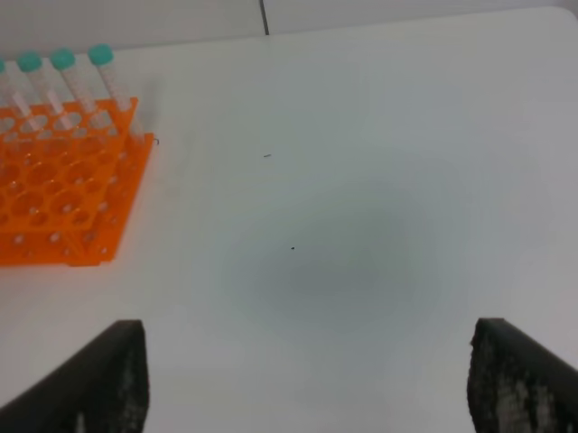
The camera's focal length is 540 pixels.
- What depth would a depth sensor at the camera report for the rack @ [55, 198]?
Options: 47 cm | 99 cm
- 47 cm
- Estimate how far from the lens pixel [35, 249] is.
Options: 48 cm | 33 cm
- 48 cm
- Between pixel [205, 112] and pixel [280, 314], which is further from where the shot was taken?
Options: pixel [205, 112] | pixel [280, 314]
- pixel [205, 112]
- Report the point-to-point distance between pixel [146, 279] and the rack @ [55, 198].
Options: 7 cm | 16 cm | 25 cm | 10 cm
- 10 cm
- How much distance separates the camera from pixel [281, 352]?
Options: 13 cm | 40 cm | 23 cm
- 40 cm
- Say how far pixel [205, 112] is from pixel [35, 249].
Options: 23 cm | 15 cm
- 23 cm
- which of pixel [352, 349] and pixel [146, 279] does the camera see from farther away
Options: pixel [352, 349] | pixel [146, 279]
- pixel [146, 279]
